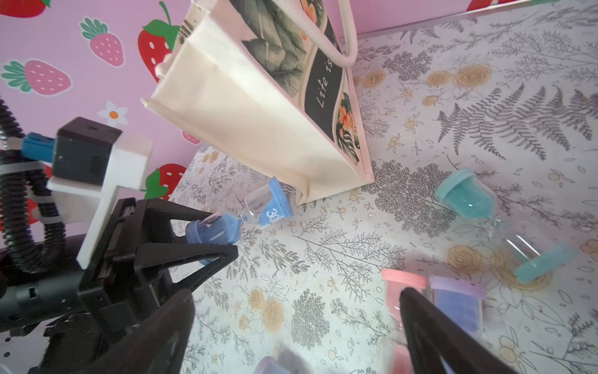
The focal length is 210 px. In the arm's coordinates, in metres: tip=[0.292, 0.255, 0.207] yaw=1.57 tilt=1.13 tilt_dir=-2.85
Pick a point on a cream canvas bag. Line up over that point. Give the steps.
Cream canvas bag: pixel (254, 90)
Going straight down, the gripper lands at: (385, 321)
Error right in the picture ≈ -0.041 m
Error up in the picture ≈ 0.166 m
Picture right, in the arm's axes = (cos(yaw), sin(yaw)) = (cos(1.57), sin(1.57)) = (0.001, 1.000)
Picture up, in the arm's axes = (-sin(yaw), cos(yaw)) = (-1.000, 0.001)
Move = error right × picture right + error up × picture up = -0.041 × (0.001, 1.000) + 0.166 × (-1.000, 0.001) = (-0.166, -0.041) m
Target = tip + move = (0.292, 0.255) + (-0.166, -0.041) = (0.126, 0.214) m
Length of the move = √((-0.166)² + (-0.041)²) = 0.171 m
Lined up before the move (within 0.02 m)? 0.171 ≥ 0.02, so no
